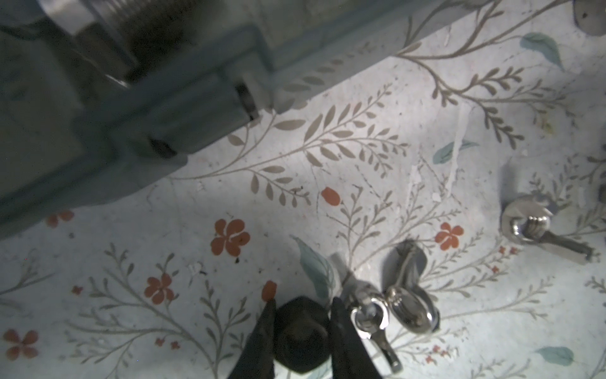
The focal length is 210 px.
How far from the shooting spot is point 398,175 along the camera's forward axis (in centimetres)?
10.0

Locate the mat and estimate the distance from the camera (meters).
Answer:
(360, 131), 0.096 meters

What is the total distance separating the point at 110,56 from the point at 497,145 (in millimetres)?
161

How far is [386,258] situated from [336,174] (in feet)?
0.148

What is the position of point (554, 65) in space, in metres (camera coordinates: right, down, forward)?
(0.123, -0.057, 0.104)

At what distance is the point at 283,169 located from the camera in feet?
0.308

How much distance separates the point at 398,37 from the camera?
89 mm

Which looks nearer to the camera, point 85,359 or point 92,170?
point 92,170

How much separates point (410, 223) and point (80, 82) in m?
0.148

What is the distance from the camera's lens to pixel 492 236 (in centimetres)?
10.8

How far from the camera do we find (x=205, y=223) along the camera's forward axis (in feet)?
0.302

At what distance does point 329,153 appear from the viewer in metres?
0.095

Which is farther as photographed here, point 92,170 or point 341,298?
point 341,298

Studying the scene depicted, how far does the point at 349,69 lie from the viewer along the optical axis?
0.090m

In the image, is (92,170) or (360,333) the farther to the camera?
(360,333)

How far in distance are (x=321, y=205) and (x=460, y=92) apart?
0.270 ft

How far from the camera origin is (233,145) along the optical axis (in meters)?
0.091

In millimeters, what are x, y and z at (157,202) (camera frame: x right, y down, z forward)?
(-61, 5, 89)
